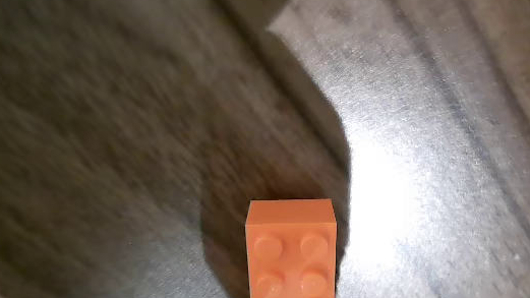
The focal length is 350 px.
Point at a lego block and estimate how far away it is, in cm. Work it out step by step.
Pixel: (289, 233)
Endpoints: (249, 281), (333, 279)
Size in pixels = sqrt((333 - 249)^2 + (281 - 279)^2) = 84 px
Real size ≈ 2.0 cm
Depth = focal length * real size / size in pixels = 350 * 2.0 / 84 = 8.3 cm
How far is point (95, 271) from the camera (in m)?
0.089
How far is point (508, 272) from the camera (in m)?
0.107
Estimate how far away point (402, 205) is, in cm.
9.5
